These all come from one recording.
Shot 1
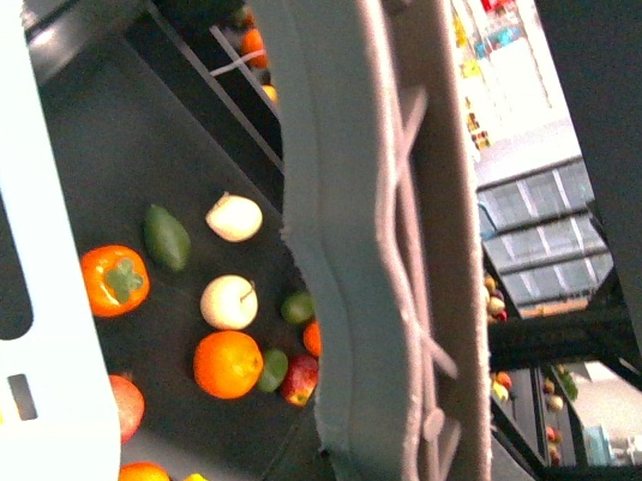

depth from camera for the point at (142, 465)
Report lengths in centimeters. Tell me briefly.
That's 53.2 cm.
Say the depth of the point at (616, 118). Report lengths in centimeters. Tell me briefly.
Depth: 32.1 cm.
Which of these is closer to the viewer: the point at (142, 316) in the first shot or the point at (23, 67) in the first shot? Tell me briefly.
The point at (23, 67) in the first shot is closest.
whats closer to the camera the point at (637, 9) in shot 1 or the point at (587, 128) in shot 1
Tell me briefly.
The point at (637, 9) in shot 1, it seems.
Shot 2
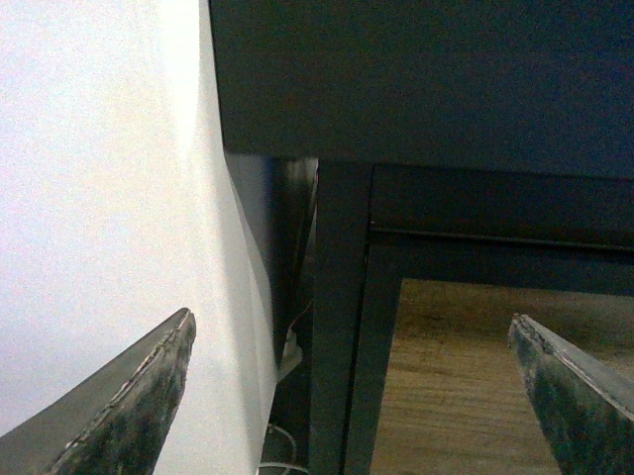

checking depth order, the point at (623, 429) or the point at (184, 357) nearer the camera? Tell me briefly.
Going with the point at (623, 429).
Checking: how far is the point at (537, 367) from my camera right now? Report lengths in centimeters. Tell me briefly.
The depth is 8.9 cm.
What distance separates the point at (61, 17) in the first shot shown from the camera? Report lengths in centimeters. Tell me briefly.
48.7 cm from the camera.
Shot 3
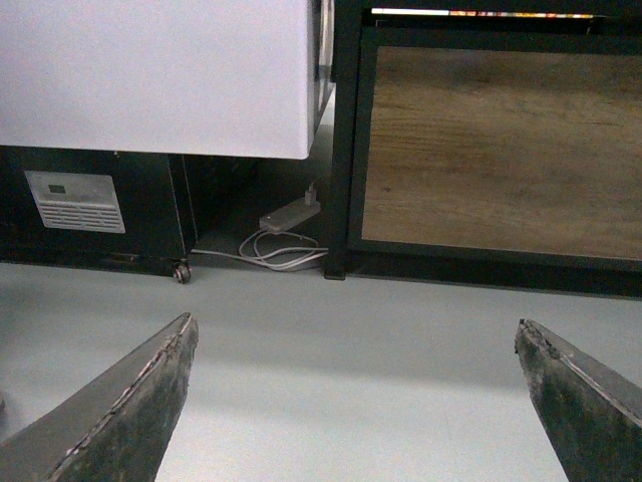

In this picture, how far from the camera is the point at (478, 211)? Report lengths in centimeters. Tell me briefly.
87.1 cm.
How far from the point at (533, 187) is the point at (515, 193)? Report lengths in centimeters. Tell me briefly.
Somewhere around 3.7 cm.
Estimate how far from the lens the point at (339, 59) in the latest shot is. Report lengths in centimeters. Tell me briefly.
Depth: 71.9 cm.
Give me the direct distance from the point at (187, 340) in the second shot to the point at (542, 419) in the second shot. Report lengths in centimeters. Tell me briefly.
About 8.4 cm, straight-line.
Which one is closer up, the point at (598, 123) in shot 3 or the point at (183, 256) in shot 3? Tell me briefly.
It looks like the point at (598, 123) in shot 3 is nearer.
